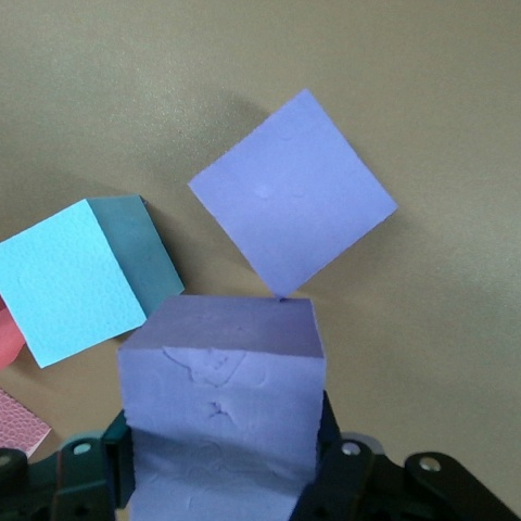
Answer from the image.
If a cloth is pulled across the picture starting from the left edge, which gets covered first: the blue block located at (80, 279) or the purple block located at (223, 373)? The blue block
Is this statement true or false: the purple block located at (223, 373) is not to the right of the blue block located at (80, 279)? False
Using a camera frame where z increases straight out from the lens, is the z value of the blue block located at (80, 279) larger than that of the purple block located at (223, 373)? Yes
